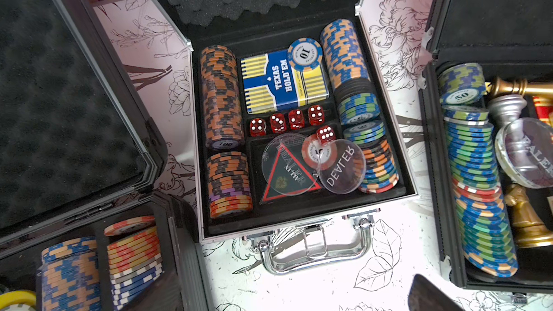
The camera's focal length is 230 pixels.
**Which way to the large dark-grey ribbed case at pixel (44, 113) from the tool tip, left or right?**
left

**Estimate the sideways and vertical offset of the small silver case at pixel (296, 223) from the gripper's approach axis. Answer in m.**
0.002 m right, 0.056 m down

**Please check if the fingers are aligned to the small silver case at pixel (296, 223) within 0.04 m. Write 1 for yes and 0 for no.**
0

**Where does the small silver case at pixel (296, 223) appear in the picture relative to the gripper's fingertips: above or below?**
above

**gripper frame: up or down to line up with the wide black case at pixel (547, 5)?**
up

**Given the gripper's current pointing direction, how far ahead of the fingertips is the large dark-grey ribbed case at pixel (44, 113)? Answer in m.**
0.123 m

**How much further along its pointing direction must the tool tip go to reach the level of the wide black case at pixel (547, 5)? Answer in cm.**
19.4 cm

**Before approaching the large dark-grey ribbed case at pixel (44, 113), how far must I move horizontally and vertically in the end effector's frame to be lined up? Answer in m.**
0.205 m left, 0.030 m up

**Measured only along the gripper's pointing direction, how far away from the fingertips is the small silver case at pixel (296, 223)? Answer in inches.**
3.8 in

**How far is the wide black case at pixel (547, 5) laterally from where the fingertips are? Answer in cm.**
24.1 cm right

